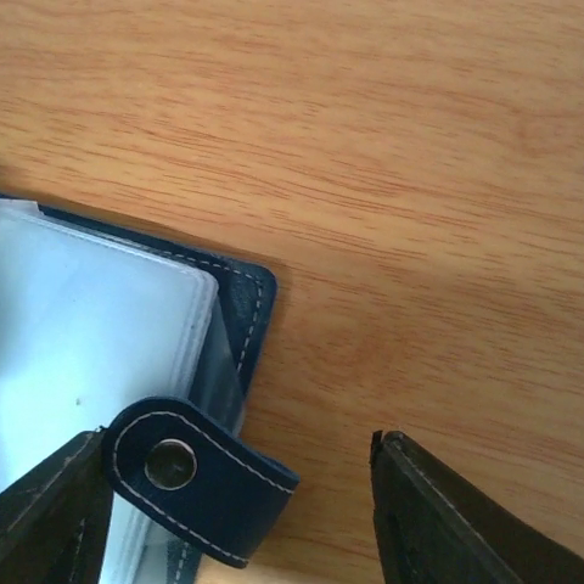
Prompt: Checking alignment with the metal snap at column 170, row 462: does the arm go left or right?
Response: The answer is left.

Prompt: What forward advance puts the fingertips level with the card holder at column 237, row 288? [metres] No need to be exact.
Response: Looks like 0.03 metres.

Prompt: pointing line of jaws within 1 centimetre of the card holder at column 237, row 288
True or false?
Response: false

